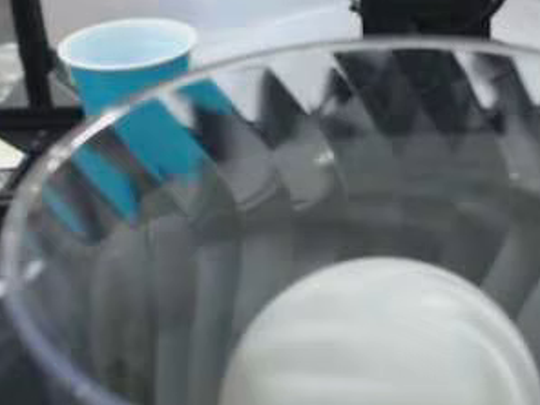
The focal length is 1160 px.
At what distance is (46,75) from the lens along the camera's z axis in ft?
3.097

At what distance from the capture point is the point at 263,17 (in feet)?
3.514

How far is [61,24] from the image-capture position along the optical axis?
3.287 feet

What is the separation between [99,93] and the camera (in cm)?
78.6

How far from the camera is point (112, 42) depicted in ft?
2.721
